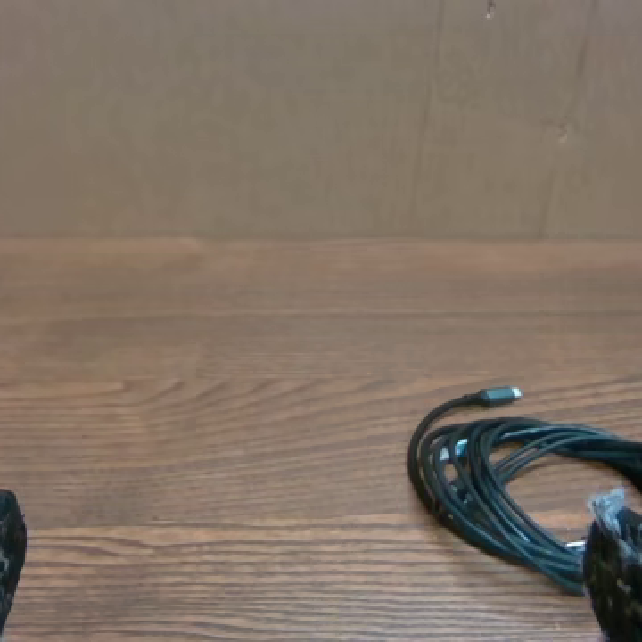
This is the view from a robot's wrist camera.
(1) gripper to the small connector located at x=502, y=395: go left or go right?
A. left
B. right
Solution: B
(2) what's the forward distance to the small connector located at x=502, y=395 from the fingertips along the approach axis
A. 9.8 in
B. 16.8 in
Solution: A
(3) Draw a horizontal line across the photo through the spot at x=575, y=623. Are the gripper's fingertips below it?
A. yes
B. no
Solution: B
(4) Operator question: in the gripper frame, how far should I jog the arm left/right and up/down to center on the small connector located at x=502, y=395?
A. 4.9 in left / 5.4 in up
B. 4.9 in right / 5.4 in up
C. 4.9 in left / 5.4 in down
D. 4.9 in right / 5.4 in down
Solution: D
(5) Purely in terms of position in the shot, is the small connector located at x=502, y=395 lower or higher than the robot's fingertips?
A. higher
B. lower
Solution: A
